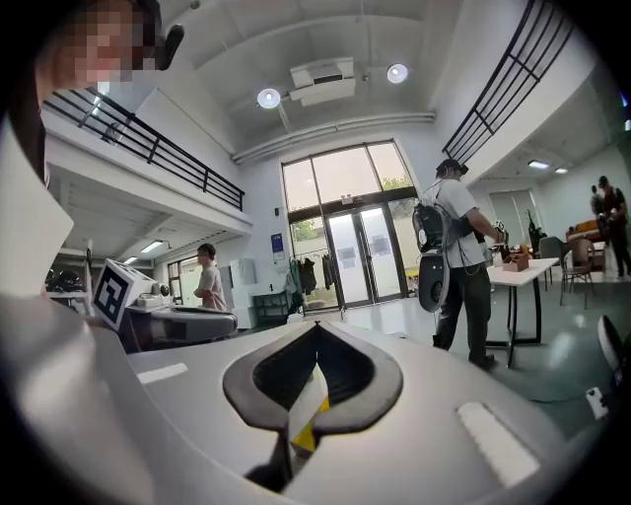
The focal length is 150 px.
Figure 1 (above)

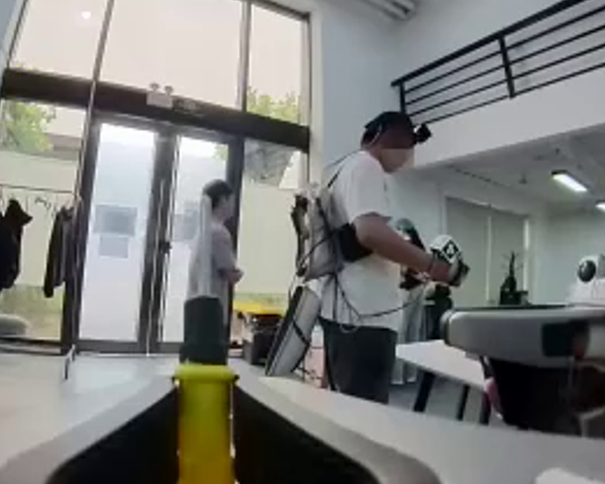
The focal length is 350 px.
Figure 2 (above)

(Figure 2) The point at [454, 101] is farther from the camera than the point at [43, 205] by one hundred forty-one centimetres.
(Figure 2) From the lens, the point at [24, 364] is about two hundred twenty-one centimetres away.
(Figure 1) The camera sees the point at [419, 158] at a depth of three hundred nine centimetres.
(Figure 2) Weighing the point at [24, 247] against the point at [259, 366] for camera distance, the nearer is the point at [24, 247].
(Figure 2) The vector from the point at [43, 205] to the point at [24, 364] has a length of one hundred thirty-nine centimetres.
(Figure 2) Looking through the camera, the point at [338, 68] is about four hundred fifteen centimetres away.
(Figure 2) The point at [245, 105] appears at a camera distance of three hundred seventy-one centimetres.
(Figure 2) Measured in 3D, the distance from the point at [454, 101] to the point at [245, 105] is two hundred forty-one centimetres.
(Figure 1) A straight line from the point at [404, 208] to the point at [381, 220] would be seventy centimetres long.
